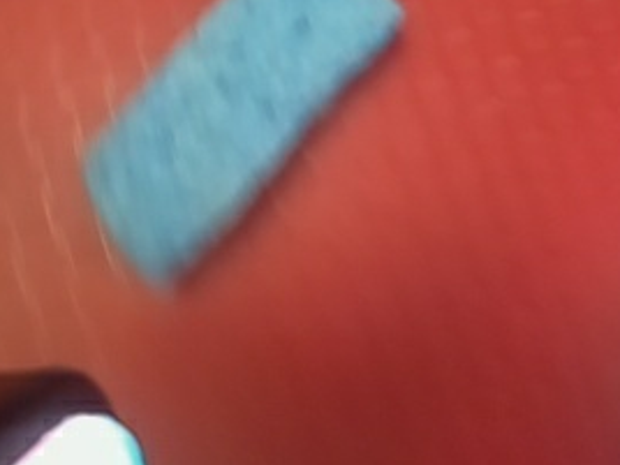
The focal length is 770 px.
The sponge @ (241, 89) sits 136 millimeters from the camera.
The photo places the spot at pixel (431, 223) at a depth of 155 millimeters.
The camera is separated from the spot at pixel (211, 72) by 135 millimeters.
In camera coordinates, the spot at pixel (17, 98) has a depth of 152 millimeters.
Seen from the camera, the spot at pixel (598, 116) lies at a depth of 156 millimeters.
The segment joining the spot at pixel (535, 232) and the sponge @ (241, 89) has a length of 67 millimeters.
